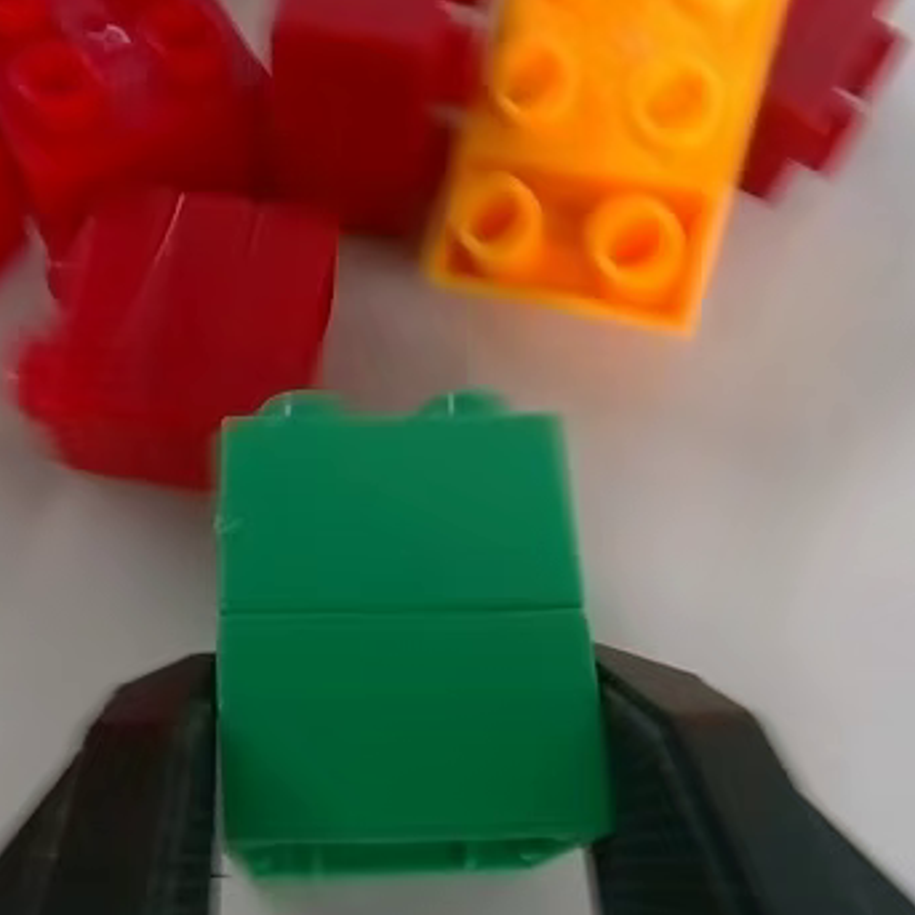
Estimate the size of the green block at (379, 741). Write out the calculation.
Real span ~ 3.1 cm
Edge pixels: (223, 748), (599, 733)
Apparent span = sqrt((599 - 223)**2 + (748 - 733)**2) = 376 px
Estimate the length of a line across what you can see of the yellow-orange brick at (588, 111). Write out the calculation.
Real span ~ 3.2 cm
Edge pixels: (487, 83), (744, 156)
Apparent span = sqrt((744 - 487)**2 + (156 - 83)**2) = 267 px
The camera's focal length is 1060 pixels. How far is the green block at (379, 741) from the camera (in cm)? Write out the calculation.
Depth = focal length * real span / apparent span = 1060 * 3.1 / 376 = 8.7 cm
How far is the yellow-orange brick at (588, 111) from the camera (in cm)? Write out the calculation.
Depth = focal length * real span / apparent span = 1060 * 3.2 / 267 = 12.7 cm
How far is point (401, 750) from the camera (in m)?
0.086
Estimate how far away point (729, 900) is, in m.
0.063
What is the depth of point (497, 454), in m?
0.095
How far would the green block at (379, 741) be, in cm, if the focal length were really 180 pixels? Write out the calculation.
Depth = focal length * real span / apparent span = 180 * 3.1 / 376 = 1.5 cm
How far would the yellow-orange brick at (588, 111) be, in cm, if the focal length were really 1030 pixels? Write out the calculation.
Depth = focal length * real span / apparent span = 1030 * 3.2 / 267 = 12.3 cm
